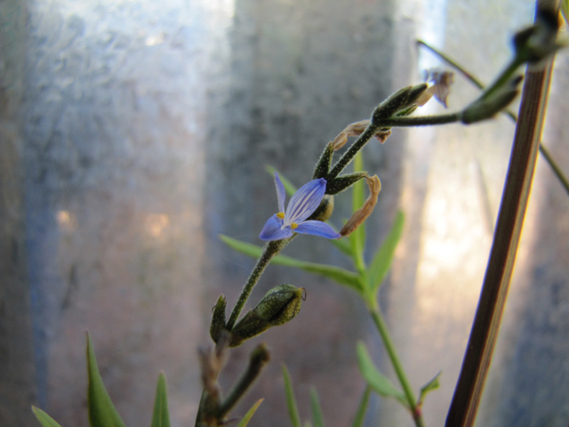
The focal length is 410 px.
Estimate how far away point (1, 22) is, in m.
0.088
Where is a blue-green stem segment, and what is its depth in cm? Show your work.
Position in the image: (256, 277)
Edge pixels: (226, 327), (293, 235)
Size in the image = sqrt((293 - 226)^2 + (327 - 235)^2) = 114 px
True size: about 1.3 cm
Distance from the camera = focal length * true size / size in the image = 410 * 1.3 / 114 = 4.7 cm
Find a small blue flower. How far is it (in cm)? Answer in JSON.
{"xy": [298, 213], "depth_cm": 4.5}
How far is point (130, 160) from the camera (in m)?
0.110
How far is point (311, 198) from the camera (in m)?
0.043
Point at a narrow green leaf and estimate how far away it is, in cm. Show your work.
Position in the image: (298, 263)
Edge pixels: (220, 237), (360, 283)
Size in the image = sqrt((360 - 220)^2 + (283 - 237)^2) = 147 px
True size: about 2.6 cm
Distance from the camera = focal length * true size / size in the image = 410 * 2.6 / 147 = 7.3 cm
